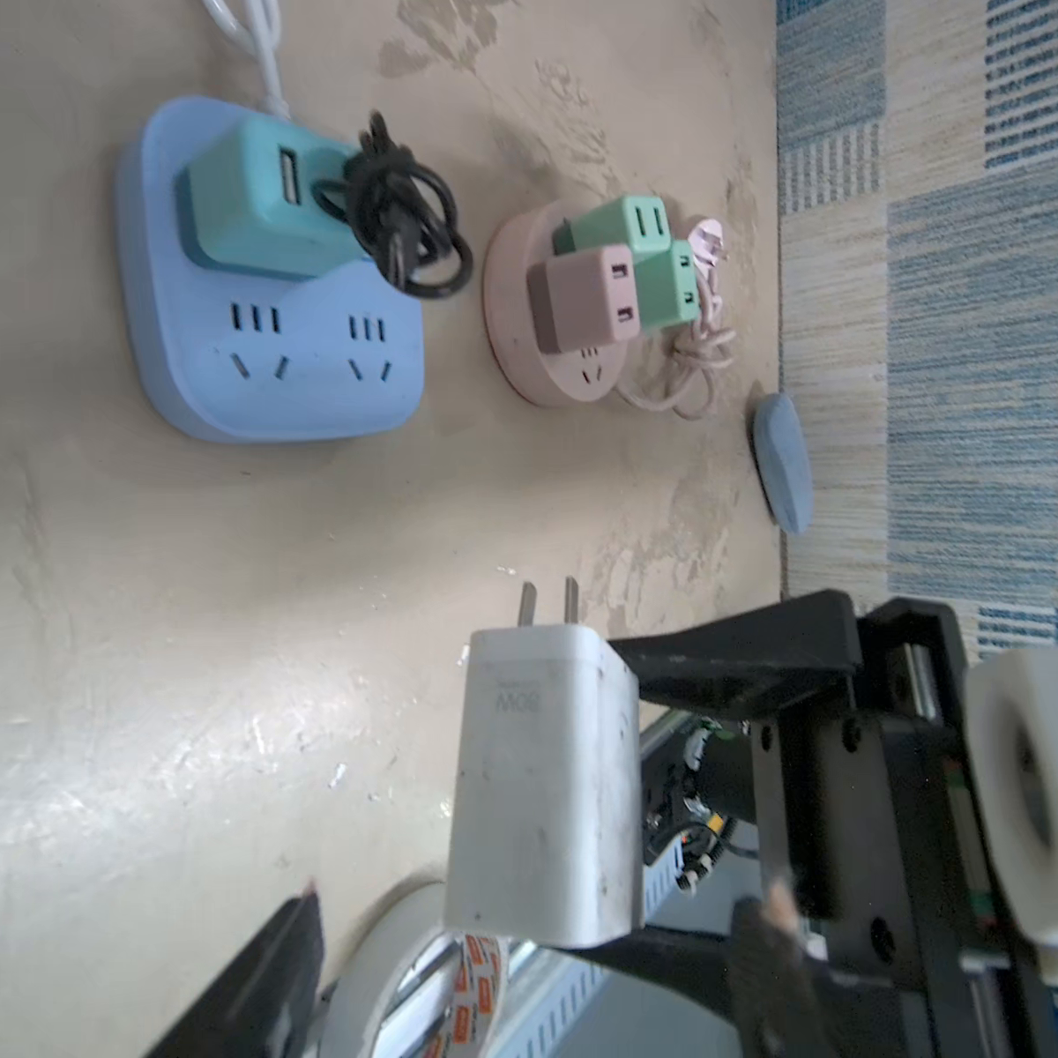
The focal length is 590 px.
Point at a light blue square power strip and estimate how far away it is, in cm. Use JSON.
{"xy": [264, 365], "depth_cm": 19.7}
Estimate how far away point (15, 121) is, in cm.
16.2
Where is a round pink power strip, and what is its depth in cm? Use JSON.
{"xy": [520, 365], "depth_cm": 31.6}
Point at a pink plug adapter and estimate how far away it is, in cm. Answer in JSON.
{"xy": [578, 297], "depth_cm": 31.0}
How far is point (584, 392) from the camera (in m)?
0.355
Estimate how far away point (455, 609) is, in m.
0.299
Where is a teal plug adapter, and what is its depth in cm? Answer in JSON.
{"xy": [255, 202], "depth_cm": 15.7}
